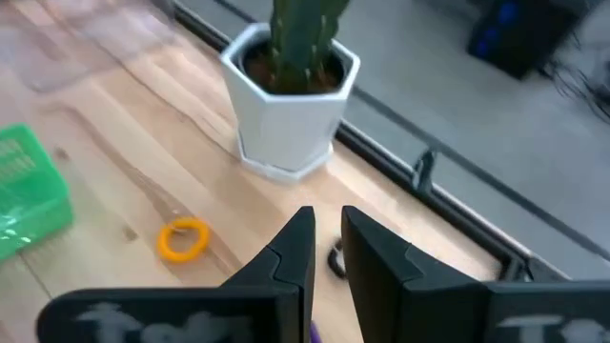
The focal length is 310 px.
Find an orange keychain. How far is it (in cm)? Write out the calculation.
Position in the image: (189, 223)
Endpoints: (157, 240), (208, 240)
Size in pixels = 208 - 157 = 51 px
Real size ~ 5.1 cm
Distance from the camera = focal length * real size / size in pixels = 310 * 5.1 / 51 = 31.0 cm
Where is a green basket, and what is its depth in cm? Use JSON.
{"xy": [24, 224], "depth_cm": 27.1}
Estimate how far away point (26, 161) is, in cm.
33.9
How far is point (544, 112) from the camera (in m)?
2.075
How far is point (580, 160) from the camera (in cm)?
184.8
